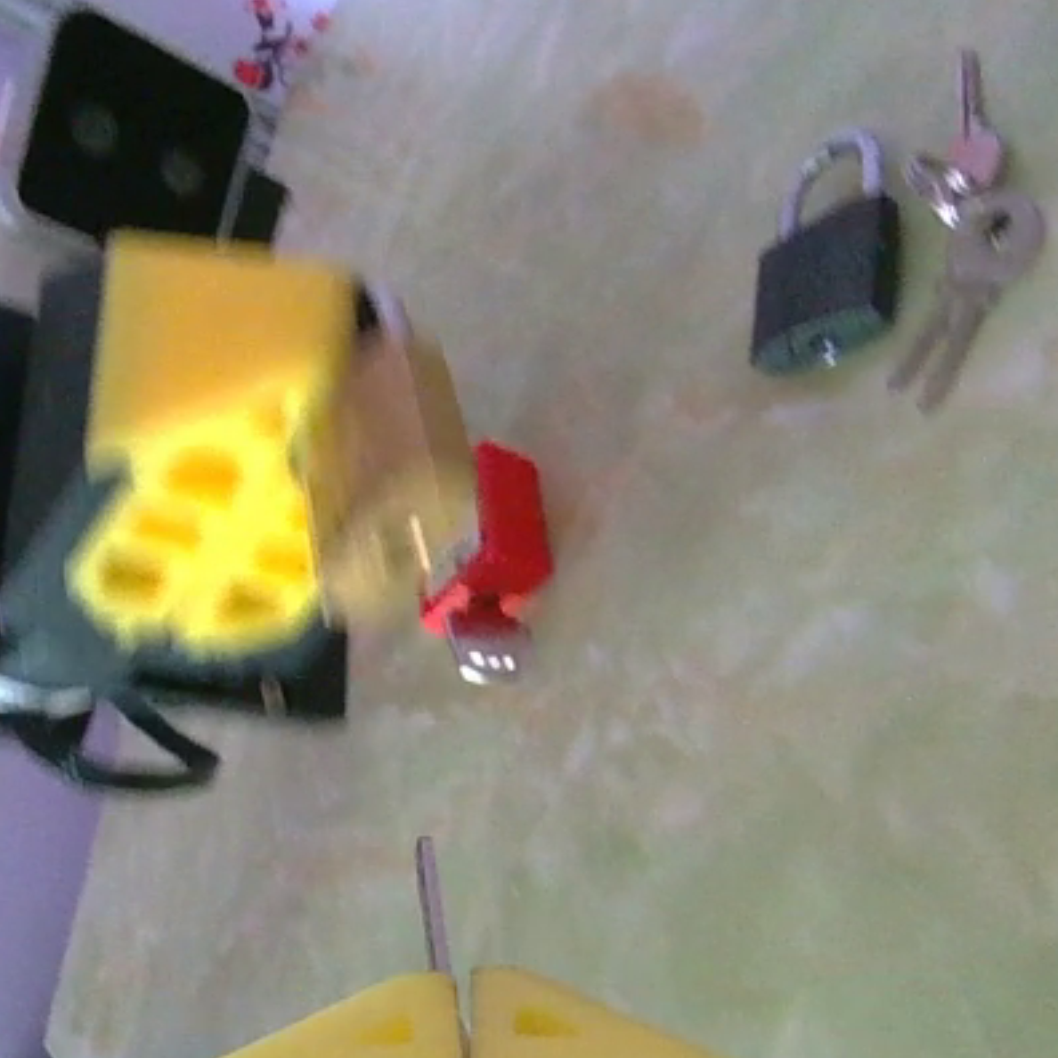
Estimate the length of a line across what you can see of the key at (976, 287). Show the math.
Physical size ≈ 4.2 cm
Opposite edges: (925, 409), (1016, 193)
Apparent size = sqrt((1016 - 925)^2 + (409 - 193)^2) = 234 px
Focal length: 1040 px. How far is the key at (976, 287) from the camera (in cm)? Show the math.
Depth = focal length * physical size / apparent size = 1040 * 4.2 / 234 = 18.7 cm
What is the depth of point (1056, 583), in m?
0.16
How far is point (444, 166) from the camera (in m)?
0.45
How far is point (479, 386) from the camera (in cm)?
36.0
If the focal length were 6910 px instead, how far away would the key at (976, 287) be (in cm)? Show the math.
Depth = focal length * physical size / apparent size = 6910 * 4.2 / 234 = 124.0 cm
